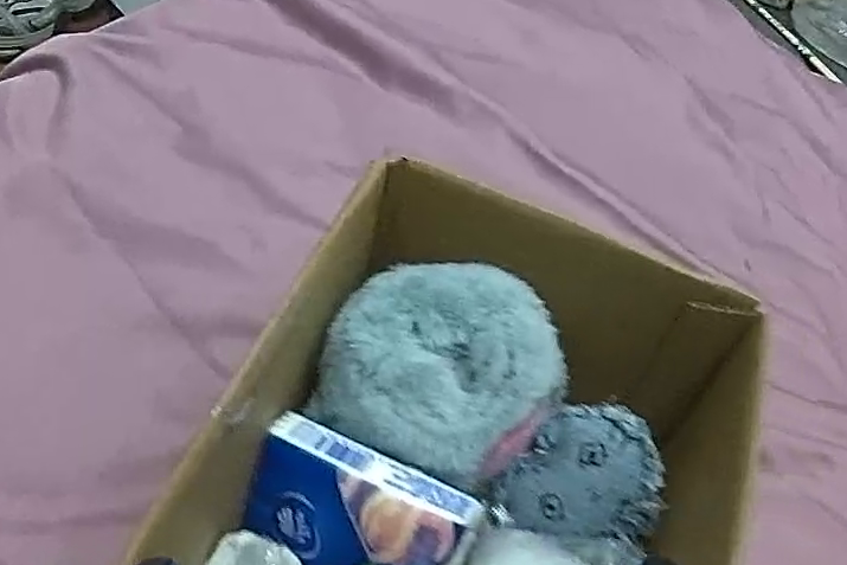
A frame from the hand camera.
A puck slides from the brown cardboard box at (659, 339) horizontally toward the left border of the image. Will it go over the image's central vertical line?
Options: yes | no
yes
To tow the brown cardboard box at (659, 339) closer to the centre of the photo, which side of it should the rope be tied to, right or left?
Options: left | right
left
